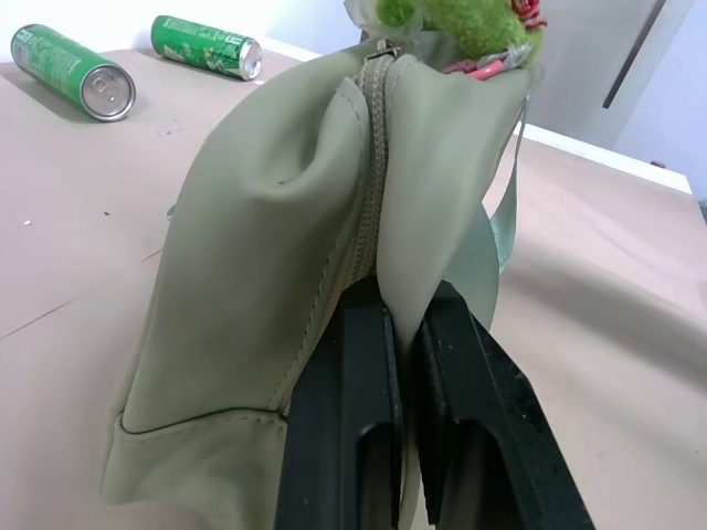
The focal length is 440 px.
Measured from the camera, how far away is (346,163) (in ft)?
0.277

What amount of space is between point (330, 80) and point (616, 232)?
414 mm

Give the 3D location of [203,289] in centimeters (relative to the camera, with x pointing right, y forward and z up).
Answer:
(-3.0, 8.6, -0.4)

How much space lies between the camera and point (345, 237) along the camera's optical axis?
0.091 m

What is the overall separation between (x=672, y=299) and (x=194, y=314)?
380 millimetres

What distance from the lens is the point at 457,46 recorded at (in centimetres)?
10.8

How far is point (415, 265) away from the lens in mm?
74

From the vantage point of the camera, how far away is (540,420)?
60 mm

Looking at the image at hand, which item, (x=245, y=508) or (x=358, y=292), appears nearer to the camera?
(x=358, y=292)

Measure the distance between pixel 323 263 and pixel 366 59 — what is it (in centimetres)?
4.9

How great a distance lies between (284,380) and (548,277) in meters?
0.284

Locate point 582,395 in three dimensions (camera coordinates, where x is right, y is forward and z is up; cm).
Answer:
(12.8, 24.2, -7.2)

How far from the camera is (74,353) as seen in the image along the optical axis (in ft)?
0.659

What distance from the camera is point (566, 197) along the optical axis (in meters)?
0.467

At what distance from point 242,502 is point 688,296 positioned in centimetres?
38.4

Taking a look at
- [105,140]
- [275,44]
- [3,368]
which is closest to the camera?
[3,368]

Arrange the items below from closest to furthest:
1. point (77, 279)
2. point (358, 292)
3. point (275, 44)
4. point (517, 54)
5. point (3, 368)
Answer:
point (358, 292)
point (517, 54)
point (3, 368)
point (77, 279)
point (275, 44)

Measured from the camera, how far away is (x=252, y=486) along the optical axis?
11.3 centimetres

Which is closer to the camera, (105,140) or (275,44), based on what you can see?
(105,140)

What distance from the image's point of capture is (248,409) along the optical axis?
0.335 feet

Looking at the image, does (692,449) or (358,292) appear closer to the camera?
(358,292)

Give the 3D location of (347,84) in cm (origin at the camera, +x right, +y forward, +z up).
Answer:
(-0.2, 9.1, 3.9)
